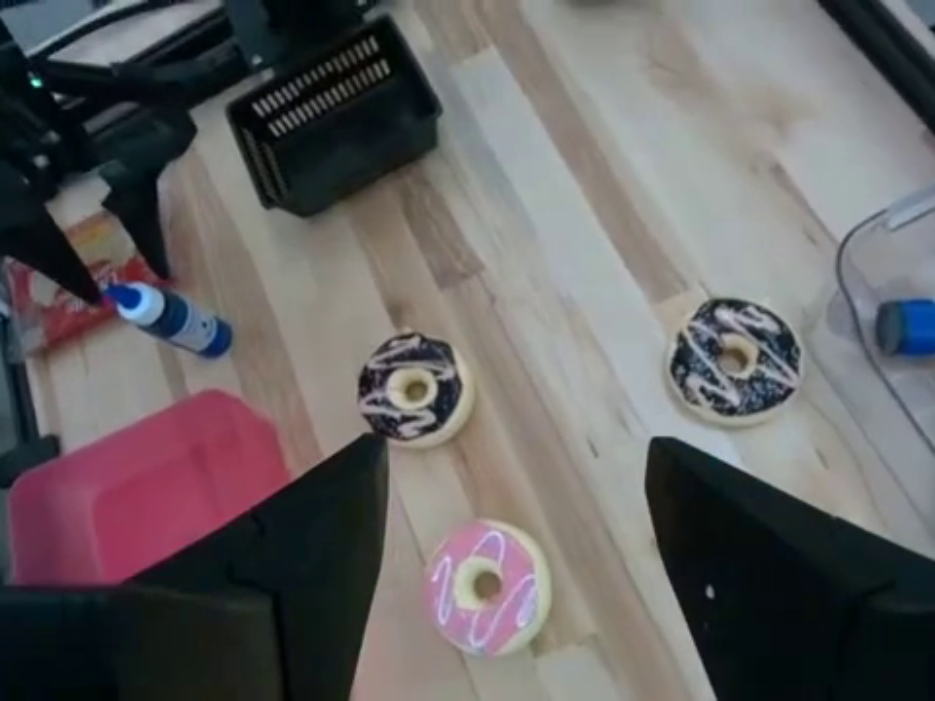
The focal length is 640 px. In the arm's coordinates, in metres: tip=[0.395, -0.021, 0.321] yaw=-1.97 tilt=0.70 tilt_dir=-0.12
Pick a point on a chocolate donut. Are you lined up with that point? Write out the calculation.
Chocolate donut: pixel (735, 357)
Where the gripper would land if lowered vertically: (591, 531)
Gap right in the image ~ 0.098 m
Gap up in the image ~ 0.107 m
Image right, in the arm's axes = (cos(yaw), sin(yaw)) = (cos(-1.97), sin(-1.97)) = (-0.389, -0.921)
Image up, in the arm's axes = (-sin(yaw), cos(yaw)) = (0.921, -0.389)
Move = gap right * image right + gap up * image up = 0.098 * (-0.389, -0.921) + 0.107 * (0.921, -0.389) = (0.060, -0.132) m
Target = tip + move = (0.395, -0.021) + (0.060, -0.132) = (0.455, -0.153) m
Length of the move = sqrt(0.060**2 + (-0.132)**2) = 0.145 m
Lined up (within 0.02 m)? 0.145 >= 0.02, so no
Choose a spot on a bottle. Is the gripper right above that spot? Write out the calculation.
Bottle: pixel (172, 320)
Where the gripper would land if lowered vertically: (591, 531)
Gap right in the image ~ -0.285 m
Gap up in the image ~ 0.147 m
Image right, in the arm's axes = (cos(yaw), sin(yaw)) = (cos(-1.97), sin(-1.97)) = (-0.389, -0.921)
Image up, in the arm's axes = (-sin(yaw), cos(yaw)) = (0.921, -0.389)
Move = gap right * image right + gap up * image up = -0.285 * (-0.389, -0.921) + 0.147 * (0.921, -0.389) = (0.246, 0.205) m
Target = tip + move = (0.395, -0.021) + (0.246, 0.205) = (0.641, 0.184) m
Length of the move = sqrt(0.246**2 + 0.205**2) = 0.320 m
Lined up (within 0.02 m)? 0.320 >= 0.02, so no
